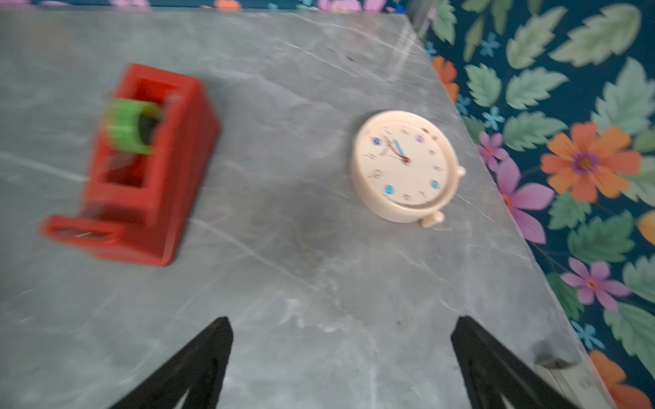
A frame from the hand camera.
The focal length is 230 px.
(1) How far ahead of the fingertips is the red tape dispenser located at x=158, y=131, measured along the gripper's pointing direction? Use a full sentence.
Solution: In the pointing direction, the distance still to close between the jaws and the red tape dispenser located at x=158, y=131 is 12 centimetres.
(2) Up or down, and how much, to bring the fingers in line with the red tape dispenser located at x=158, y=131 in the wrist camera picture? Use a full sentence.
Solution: From the hand camera's perspective, the red tape dispenser located at x=158, y=131 is offset from the gripper centerline by 5 centimetres up.
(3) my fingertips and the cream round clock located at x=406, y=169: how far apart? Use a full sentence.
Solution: Distance from the claw tips to the cream round clock located at x=406, y=169 is estimated at 20 centimetres.
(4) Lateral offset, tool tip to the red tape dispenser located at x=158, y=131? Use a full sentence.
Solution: I need to move sideways to line up with the red tape dispenser located at x=158, y=131, and the move is 14 centimetres left.
